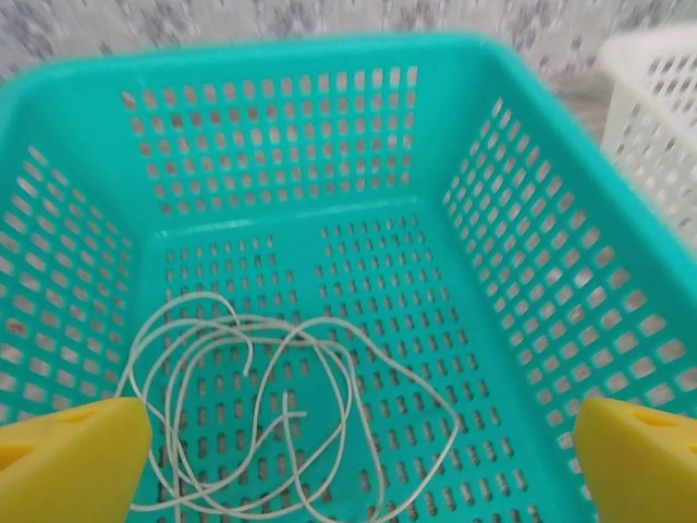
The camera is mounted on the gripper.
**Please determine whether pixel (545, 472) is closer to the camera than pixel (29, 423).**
no

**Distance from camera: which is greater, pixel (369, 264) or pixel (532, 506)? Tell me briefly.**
Seen from the camera, of pixel (369, 264) and pixel (532, 506) the further one is pixel (369, 264).

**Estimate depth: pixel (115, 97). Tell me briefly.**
Pixel (115, 97) lies at roughly 223 millimeters from the camera.

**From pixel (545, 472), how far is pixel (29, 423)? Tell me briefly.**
From pixel (545, 472) to pixel (29, 423) it is 205 millimeters.

